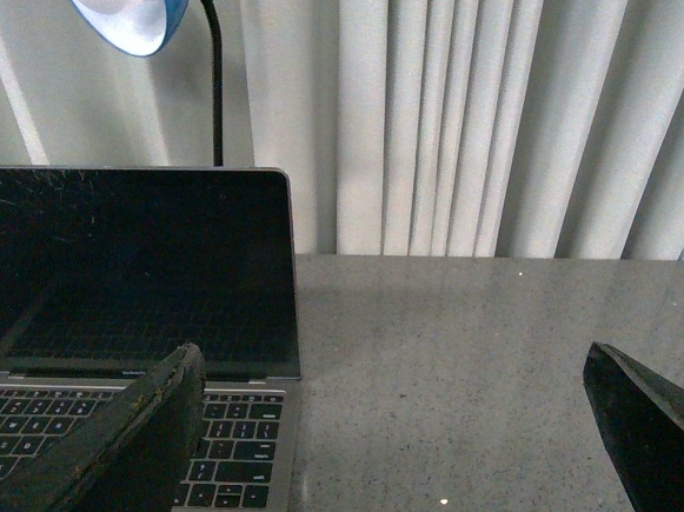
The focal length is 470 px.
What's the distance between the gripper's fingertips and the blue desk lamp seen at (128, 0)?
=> 36.4 centimeters
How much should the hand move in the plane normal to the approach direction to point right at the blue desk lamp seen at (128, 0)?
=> 17.1 centimeters left, 5.9 centimeters up
